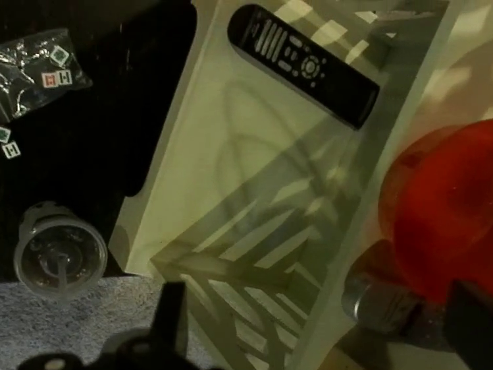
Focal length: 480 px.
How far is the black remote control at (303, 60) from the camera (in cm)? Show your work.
Physical size: about 5.5 cm
Opposite edges: (289, 82), (315, 44)
Size in the image = sqrt((315 - 289)^2 + (82 - 44)^2) = 46 px
Depth = focal length * physical size / size in the image = 480 * 5.5 / 46 = 57.4 cm
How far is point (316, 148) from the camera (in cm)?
66.4
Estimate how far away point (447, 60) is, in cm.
30.8
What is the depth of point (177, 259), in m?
0.63
